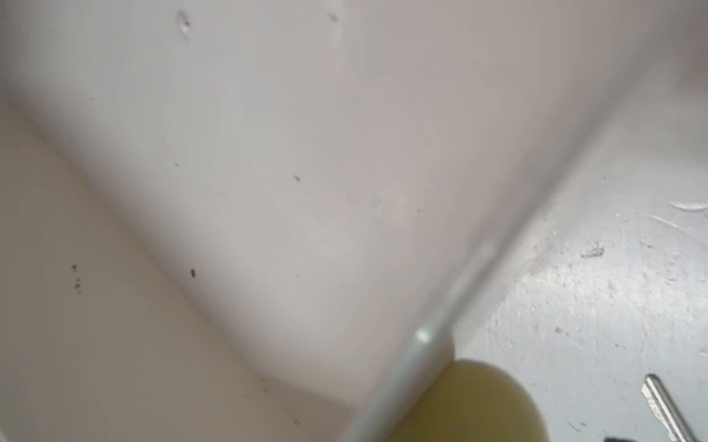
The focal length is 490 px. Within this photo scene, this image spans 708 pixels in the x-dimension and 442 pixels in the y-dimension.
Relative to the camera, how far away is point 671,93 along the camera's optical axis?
11.7 centimetres

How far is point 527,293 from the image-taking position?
0.572ft

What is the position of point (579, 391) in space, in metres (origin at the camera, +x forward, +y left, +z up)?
(0.176, -0.086, -0.060)

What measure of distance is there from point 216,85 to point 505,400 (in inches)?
3.87

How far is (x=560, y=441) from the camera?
191 mm

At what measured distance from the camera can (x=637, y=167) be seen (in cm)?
13.1

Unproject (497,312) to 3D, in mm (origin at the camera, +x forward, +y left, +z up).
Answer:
(185, -57, -33)

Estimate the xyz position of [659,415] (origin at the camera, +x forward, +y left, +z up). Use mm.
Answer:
(157, -106, -63)

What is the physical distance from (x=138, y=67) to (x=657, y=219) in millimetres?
153

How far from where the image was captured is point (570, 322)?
6.59 inches

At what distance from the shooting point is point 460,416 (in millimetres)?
76

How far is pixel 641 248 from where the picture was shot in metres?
0.140

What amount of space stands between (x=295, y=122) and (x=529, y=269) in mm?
98

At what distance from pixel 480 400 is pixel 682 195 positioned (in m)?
0.095

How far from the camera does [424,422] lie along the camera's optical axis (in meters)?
0.078

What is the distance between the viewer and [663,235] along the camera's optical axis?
134mm
